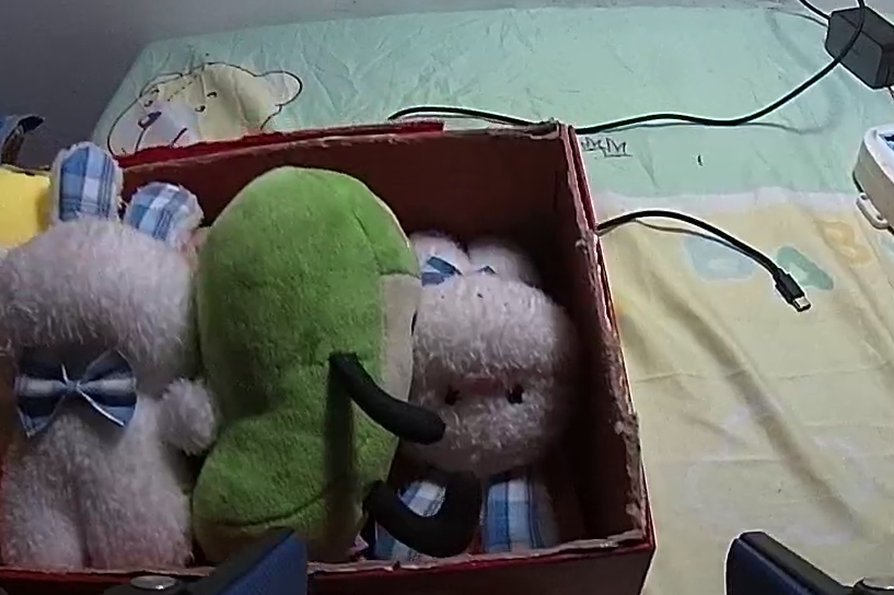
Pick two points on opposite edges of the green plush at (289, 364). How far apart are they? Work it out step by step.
Actual span ~ 6.5 cm
Opposite edges: (203, 363), (411, 367)
Apparent span = sqrt((411 - 203)**2 + (367 - 363)**2) = 208 px
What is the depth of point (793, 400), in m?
0.40
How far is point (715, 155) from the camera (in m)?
0.52
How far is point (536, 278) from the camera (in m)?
0.35
